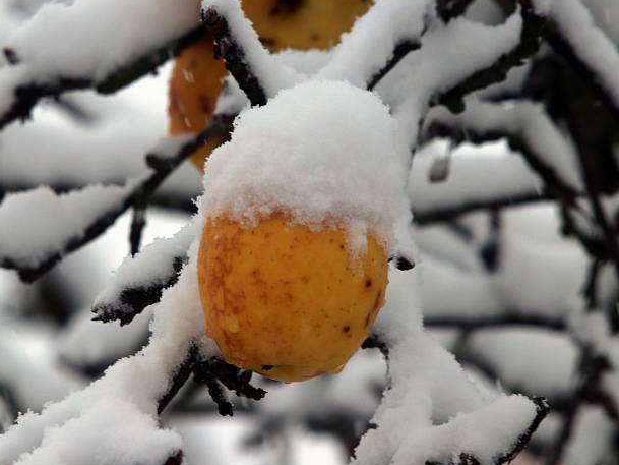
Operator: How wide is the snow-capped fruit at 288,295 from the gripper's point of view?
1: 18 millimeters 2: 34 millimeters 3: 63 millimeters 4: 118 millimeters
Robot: 3
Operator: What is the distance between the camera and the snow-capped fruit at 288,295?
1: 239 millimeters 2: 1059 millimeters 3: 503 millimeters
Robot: 3
